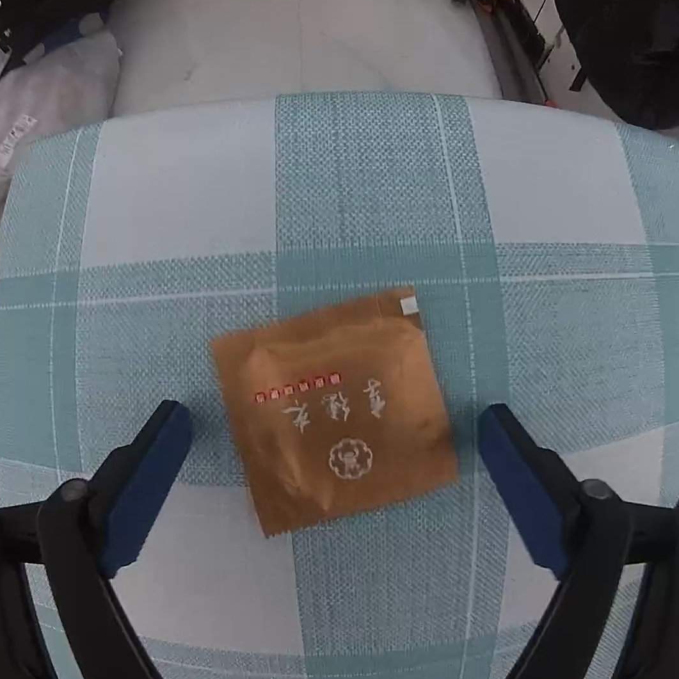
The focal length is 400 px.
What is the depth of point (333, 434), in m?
0.112
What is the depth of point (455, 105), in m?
0.131
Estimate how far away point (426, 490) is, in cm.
10.9
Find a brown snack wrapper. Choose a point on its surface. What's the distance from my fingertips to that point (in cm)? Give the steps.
Where the fingertips would meet: at (330, 407), depth ~ 13.1 cm
Brown snack wrapper: at (333, 400), depth ~ 11.3 cm
Ahead = object depth - fingertip depth = 11.3 - 13.1 = -1.8 cm
Right of the fingertips ~ 0.1 cm
Down from the fingertips ~ -0.7 cm
Straight-line distance = sqrt(ahead**2 + right**2 + down**2) = sqrt((-1.8)**2 + 0.1**2 + (-0.7)**2) = 1.9 cm
